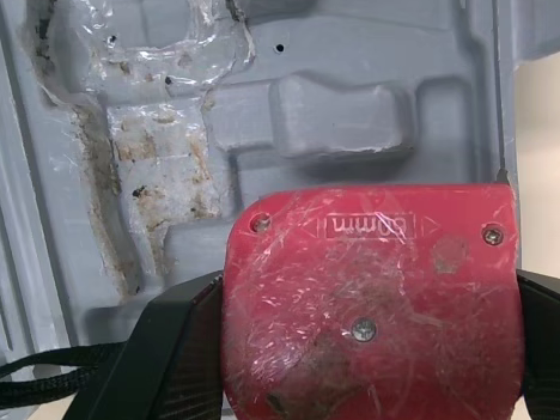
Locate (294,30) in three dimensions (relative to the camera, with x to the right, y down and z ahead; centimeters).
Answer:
(0.4, -4.7, 12.7)

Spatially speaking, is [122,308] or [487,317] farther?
[122,308]

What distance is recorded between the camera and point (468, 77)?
12.1 cm

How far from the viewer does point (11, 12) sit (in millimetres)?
126

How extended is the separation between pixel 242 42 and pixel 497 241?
84 millimetres

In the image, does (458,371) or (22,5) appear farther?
(22,5)

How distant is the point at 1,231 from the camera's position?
0.135m

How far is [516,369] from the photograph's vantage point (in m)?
0.079

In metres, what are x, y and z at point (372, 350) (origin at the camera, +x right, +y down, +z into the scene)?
(0.017, 0.025, 0.082)

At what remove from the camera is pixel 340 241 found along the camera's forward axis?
9.1 centimetres

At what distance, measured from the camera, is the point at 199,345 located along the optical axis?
0.262 ft

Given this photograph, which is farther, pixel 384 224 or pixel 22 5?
pixel 22 5

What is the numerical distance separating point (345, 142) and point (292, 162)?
1.8cm

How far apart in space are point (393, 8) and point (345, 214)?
0.064 metres

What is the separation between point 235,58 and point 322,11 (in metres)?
0.026

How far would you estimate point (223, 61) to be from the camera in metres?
0.132

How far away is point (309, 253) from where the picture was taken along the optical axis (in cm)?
9.1

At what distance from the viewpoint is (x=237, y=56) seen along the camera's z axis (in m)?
0.131

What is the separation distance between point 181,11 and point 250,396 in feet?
0.333

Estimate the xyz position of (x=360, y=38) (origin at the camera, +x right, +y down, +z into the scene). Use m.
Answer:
(0.021, -0.045, 0.125)
